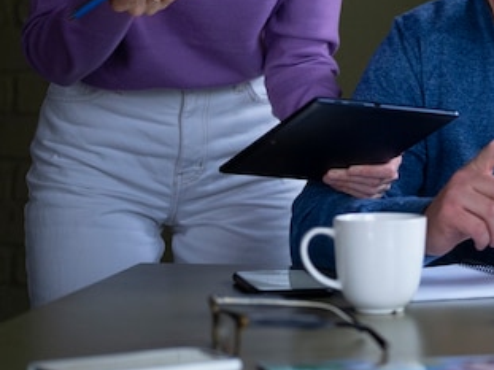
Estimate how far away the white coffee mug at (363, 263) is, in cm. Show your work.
Edges: (300, 258), (424, 258)
Physical span ≈ 11.5 cm
Span in the image = 424 − 300 = 124 px
Focal length ≈ 2400 px
Distance = focal length × physical span / span in the image = 2400 × 11.5 / 124 = 222.6 cm
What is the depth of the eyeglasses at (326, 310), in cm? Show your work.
Edges: (211, 333), (387, 342)
Physical span ≈ 16.2 cm
Span in the image = √((387 − 211)² + (342 − 333)²) = 176 px
Distance = focal length × physical span / span in the image = 2400 × 16.2 / 176 = 220.9 cm
